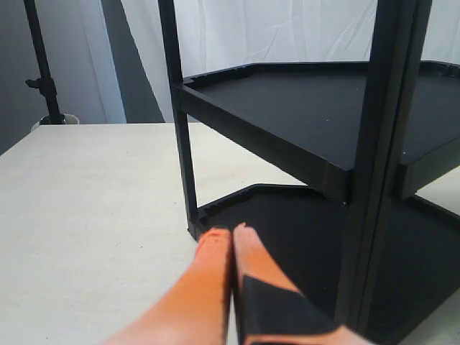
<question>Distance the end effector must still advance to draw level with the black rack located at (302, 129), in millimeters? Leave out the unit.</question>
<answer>136</answer>
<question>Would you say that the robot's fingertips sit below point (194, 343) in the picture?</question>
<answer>no</answer>
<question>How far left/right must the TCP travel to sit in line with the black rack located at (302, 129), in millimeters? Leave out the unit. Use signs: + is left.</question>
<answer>-49</answer>
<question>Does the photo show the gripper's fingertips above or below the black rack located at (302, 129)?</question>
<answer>below</answer>
